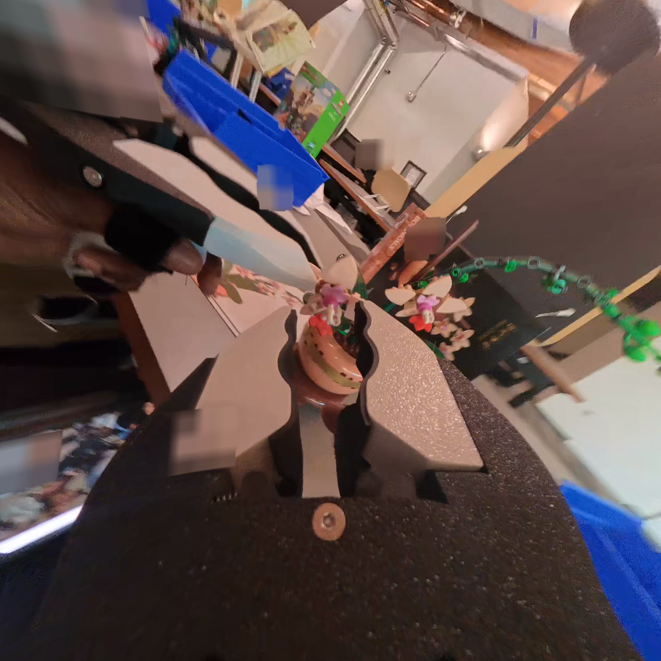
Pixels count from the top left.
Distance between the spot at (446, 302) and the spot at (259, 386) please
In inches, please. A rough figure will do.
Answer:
approx. 6 inches
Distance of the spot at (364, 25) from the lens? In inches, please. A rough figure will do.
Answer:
approx. 184 inches
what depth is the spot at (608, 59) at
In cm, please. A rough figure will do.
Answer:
approx. 129 centimeters
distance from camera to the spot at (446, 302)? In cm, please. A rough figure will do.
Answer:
approx. 19 centimeters
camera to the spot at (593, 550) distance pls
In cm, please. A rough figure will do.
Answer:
approx. 21 centimeters
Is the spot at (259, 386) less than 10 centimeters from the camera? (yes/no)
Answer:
yes
